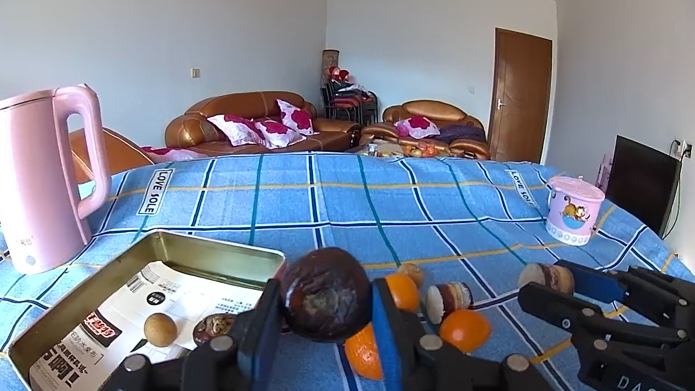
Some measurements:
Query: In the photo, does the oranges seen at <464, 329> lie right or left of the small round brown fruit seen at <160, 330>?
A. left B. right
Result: B.
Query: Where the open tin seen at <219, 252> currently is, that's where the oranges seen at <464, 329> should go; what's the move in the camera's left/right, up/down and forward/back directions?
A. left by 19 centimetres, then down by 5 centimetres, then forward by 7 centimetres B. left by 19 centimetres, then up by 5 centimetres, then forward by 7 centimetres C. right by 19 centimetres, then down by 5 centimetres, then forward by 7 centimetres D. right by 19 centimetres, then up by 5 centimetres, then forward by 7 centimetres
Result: B.
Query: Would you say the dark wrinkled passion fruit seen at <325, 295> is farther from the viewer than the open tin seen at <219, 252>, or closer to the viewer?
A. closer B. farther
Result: A.
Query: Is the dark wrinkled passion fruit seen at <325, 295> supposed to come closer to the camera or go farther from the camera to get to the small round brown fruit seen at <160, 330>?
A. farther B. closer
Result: A.
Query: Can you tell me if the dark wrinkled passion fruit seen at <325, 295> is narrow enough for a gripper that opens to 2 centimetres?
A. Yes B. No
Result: B.
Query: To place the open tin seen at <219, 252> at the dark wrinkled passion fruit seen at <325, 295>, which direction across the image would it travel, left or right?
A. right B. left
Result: A.
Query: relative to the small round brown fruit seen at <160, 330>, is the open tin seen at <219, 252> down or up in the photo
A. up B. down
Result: A.
